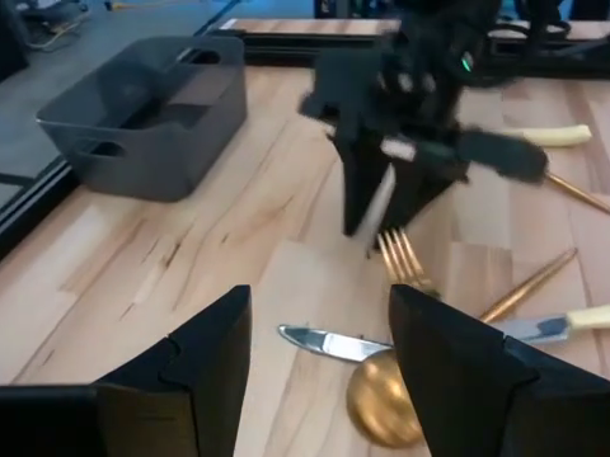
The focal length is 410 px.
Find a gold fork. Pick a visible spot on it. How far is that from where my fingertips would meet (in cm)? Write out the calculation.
Where the fingertips would meet: pixel (321, 304), depth ≈ 11.0 cm
Gold fork: pixel (404, 271), depth ≈ 29.7 cm
Ahead = object depth - fingertip depth = 29.7 - 11.0 = 18.7 cm
Right of the fingertips ≈ 7.7 cm
Down from the fingertips ≈ 0.9 cm
Straight-line distance = √(ahead² + right² + down²) = √(18.7² + 7.7² + 0.9²) = 20.2 cm
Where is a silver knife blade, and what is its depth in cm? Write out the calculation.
Pixel: (346, 348)
Edges: (280, 333), (373, 354)
Size in pixels = √((373 - 280)² + (354 - 333)²) = 95 px
Physical size ≈ 6.1 cm
Distance from the camera = focal length · physical size / size in pixels = 410 · 6.1 / 95 = 26.3 cm
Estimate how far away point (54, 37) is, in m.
3.119
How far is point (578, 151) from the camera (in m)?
0.375
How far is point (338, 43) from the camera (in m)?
0.560
